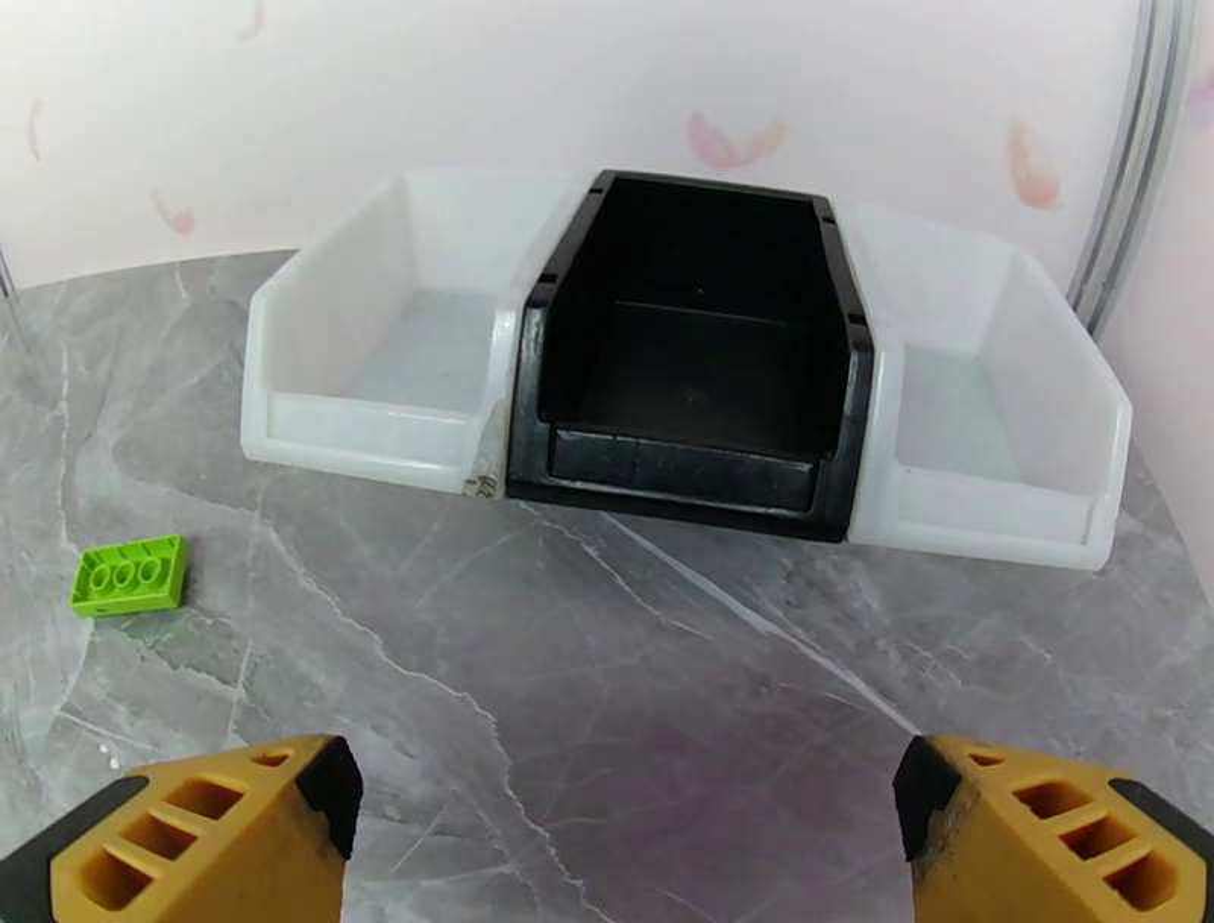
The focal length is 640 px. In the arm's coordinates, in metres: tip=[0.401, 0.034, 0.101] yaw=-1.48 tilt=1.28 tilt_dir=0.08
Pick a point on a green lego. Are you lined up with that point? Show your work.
Green lego: at (131, 574)
Where the gripper would land if lowered straight down: (617, 873)
Gap right in the picture ≈ -0.206 m
Gap up in the picture ≈ 0.084 m
Picture right, in the arm's axes = (cos(yaw), sin(yaw)) = (cos(-1.48), sin(-1.48)) = (0.091, -0.996)
Picture up, in the arm's axes = (-sin(yaw), cos(yaw)) = (0.996, 0.091)
Move = gap right × picture right + gap up × picture up = -0.206 × (0.091, -0.996) + 0.084 × (0.996, 0.091) = (0.065, 0.213) m
Goal = tip + move = (0.401, 0.034) + (0.065, 0.213) = (0.466, 0.247) m
Distance to move = √(0.065² + 0.213²) = 0.223 m
Lined up (within 0.02 m)? 0.223 ≥ 0.02, so no
